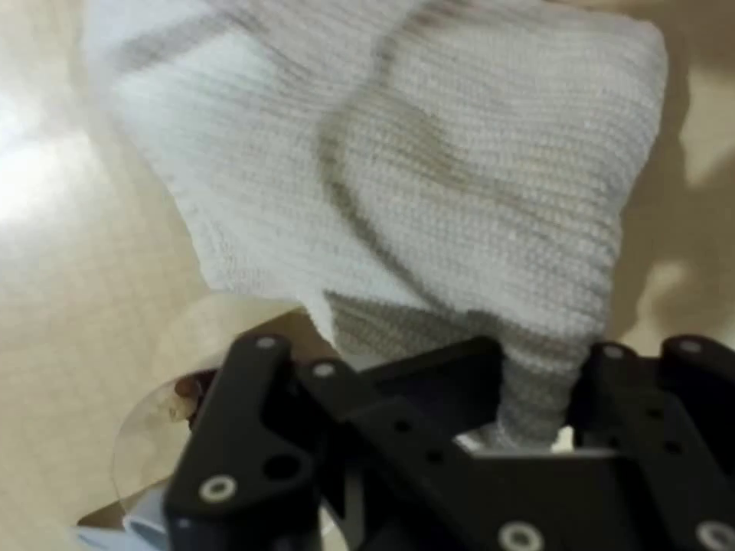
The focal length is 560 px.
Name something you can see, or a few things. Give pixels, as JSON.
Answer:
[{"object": "towel", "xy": [474, 154]}]

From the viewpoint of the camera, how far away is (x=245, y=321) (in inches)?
10.40

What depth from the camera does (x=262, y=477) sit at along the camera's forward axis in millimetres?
89

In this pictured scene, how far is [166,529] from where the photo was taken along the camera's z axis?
80 mm

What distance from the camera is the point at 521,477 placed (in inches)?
3.09

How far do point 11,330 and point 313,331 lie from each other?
0.14 m

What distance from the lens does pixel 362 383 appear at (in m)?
0.12

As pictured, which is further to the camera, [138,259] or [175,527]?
[138,259]

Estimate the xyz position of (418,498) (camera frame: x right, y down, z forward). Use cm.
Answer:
(0.7, 3.3, 8.2)

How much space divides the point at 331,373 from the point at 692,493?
0.07m

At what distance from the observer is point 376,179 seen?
0.521ft

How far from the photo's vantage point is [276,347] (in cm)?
12.5

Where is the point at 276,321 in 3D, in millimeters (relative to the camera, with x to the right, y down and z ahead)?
(-42, 21, 265)

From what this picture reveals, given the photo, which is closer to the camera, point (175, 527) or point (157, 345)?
point (175, 527)

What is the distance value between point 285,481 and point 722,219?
0.859ft

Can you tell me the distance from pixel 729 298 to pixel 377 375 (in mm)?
238

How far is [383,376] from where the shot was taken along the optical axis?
0.12 m

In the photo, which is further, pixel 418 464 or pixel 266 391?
pixel 266 391
